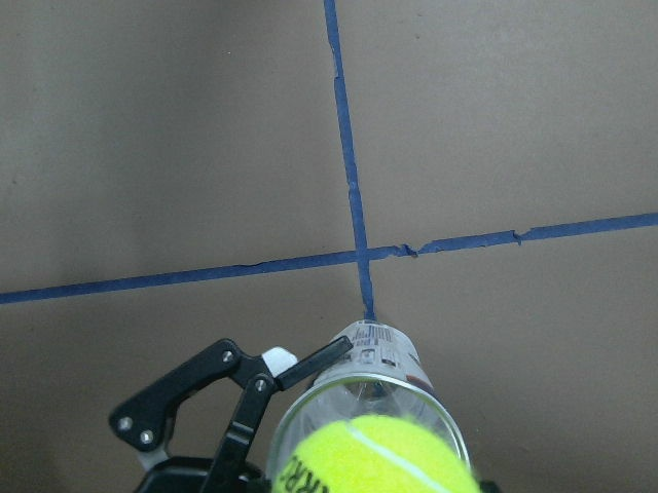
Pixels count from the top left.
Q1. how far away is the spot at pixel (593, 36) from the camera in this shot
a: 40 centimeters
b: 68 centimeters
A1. a

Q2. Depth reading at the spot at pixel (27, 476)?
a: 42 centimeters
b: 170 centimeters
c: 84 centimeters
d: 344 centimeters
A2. a

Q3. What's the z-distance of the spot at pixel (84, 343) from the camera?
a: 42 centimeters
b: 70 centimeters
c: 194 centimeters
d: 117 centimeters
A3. a

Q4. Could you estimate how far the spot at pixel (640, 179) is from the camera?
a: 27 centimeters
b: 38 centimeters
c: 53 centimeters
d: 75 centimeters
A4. b

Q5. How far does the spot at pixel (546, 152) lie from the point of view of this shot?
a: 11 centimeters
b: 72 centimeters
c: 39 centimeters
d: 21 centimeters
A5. c

